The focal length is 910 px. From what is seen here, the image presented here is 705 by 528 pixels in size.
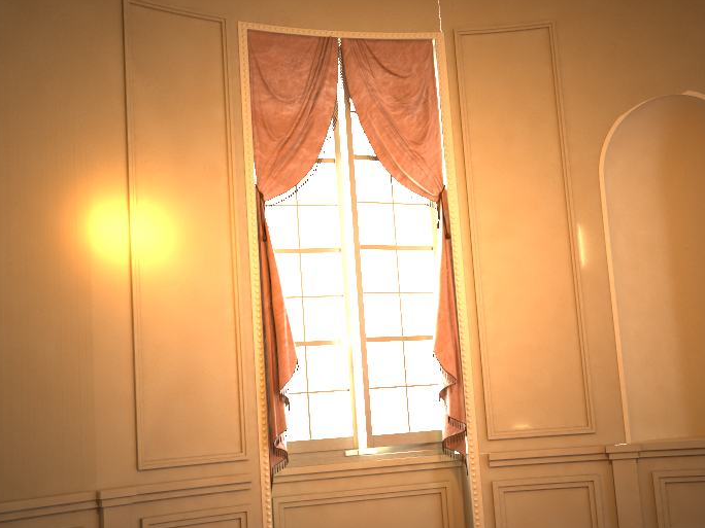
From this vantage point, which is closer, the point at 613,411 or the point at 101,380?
the point at 101,380

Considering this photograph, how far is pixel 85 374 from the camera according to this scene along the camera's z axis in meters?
5.00

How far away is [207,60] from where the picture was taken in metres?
5.83

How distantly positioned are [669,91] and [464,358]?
7.32 feet

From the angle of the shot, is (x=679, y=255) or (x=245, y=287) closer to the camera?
(x=245, y=287)

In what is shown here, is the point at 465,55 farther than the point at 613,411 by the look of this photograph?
Yes

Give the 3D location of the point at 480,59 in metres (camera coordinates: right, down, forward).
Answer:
(0.89, -1.41, 6.32)

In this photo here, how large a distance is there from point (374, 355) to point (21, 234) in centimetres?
234

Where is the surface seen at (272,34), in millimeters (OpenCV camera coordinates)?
(-525, -1516, 6085)

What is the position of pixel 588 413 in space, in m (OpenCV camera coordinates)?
(1.53, 0.97, 5.86)

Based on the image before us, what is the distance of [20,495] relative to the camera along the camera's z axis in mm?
4617

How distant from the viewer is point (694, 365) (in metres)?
6.16

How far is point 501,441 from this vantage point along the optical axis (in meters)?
5.90

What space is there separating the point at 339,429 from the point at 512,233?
175 cm

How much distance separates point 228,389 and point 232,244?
0.89m

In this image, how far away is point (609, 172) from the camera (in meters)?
6.23

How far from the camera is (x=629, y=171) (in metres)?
6.36

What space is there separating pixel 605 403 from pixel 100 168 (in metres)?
3.46

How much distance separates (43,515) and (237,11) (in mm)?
3311

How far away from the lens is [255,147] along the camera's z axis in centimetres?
589

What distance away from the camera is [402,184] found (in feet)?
20.2

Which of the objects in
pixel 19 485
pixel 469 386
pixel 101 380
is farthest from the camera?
pixel 469 386

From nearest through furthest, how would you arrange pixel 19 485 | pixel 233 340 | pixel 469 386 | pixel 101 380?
pixel 19 485 < pixel 101 380 < pixel 233 340 < pixel 469 386
